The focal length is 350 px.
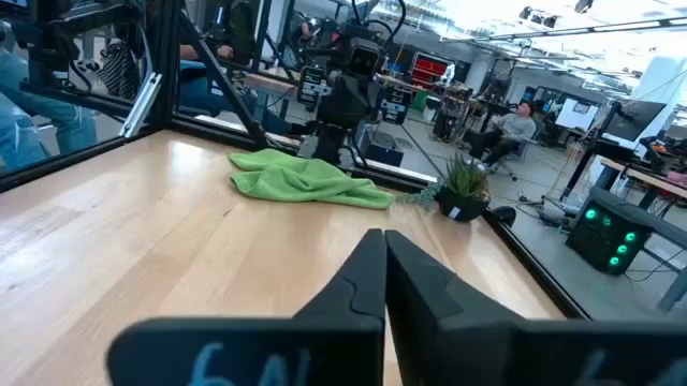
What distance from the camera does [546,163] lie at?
15.870 feet

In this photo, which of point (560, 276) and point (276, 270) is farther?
point (560, 276)

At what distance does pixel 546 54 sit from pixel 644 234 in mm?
2833

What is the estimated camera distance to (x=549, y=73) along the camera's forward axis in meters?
4.684

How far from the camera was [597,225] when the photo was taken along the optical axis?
10.119 feet

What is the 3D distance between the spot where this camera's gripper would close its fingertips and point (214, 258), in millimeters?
314

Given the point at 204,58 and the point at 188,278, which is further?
the point at 204,58

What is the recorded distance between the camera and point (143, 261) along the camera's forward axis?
34.6 centimetres

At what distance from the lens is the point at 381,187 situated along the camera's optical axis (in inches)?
29.66

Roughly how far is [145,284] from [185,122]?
1.677 feet

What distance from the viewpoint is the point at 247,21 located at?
2.081 meters

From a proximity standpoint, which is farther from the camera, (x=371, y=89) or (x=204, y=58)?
(x=204, y=58)

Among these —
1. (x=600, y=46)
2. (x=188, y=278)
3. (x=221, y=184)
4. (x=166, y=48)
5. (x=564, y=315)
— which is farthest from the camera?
(x=600, y=46)

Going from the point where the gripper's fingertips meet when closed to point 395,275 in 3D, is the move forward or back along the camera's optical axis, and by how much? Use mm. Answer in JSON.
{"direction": "back", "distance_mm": 27}

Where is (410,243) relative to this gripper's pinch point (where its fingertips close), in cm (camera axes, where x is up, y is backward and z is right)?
(0.5, 1.5, 0.8)

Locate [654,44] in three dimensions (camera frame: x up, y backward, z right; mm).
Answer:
(1784, -4144, 3730)

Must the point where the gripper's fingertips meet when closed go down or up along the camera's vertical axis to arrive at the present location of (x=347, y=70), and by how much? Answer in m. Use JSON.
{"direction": "up", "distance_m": 0.216}

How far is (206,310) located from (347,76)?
393mm

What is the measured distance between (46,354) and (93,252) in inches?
4.83

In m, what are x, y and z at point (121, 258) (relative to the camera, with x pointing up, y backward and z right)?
(-0.064, -0.341, -0.217)

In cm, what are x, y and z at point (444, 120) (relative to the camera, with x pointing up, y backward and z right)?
(105.5, -503.9, 148.2)

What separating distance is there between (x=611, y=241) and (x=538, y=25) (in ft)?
10.171

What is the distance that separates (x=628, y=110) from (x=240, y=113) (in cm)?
385.4

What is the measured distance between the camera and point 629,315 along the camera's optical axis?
2371mm

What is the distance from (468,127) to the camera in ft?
16.434

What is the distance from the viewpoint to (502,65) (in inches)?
187.33

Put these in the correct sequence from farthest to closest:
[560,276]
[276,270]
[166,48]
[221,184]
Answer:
[560,276] → [166,48] → [221,184] → [276,270]
